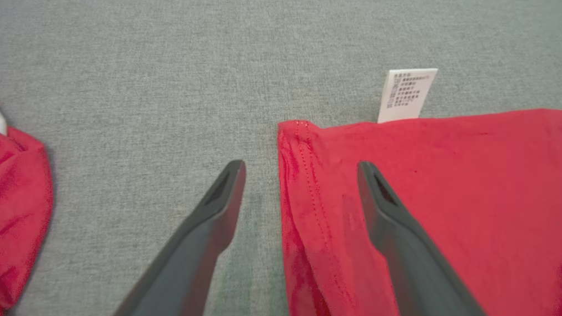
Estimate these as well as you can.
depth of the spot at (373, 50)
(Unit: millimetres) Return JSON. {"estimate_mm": 190}
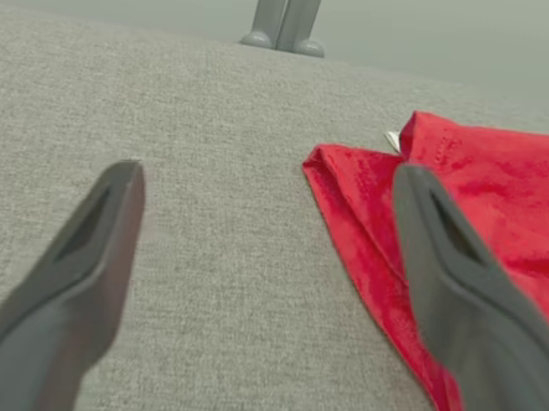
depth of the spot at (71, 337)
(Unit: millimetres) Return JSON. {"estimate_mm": 74}
